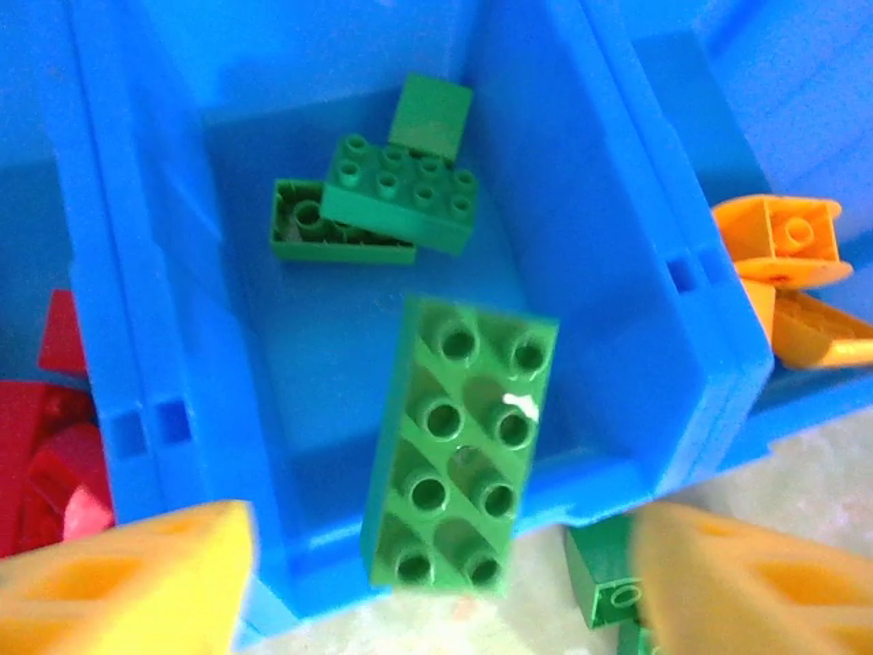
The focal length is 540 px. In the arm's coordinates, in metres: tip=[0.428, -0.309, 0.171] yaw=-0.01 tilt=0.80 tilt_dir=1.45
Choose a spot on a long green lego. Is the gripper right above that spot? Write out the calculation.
Long green lego: at (461, 444)
Spot straight below the gripper: (436, 493)
Gap right in the image ≈ 0.005 m
Gap up in the image ≈ 0.009 m
Image right, in the arm's axes = (cos(yaw), sin(yaw)) = (cos(-0.01), sin(-0.01)) = (1.000, -0.010)
Image up, in the arm's axes = (-sin(yaw), cos(yaw)) = (0.010, 1.000)
Move = gap right * image right + gap up * image up = 0.005 * (1.000, -0.010) + 0.009 * (0.010, 1.000) = (0.005, 0.009) m
Target = tip + move = (0.428, -0.309) + (0.005, 0.009) = (0.433, -0.300) m
Length of the move = sqrt(0.005^2 + 0.009^2) = 0.010 m
Lined up (within 0.02 m)? 0.010 < 0.02, so yes
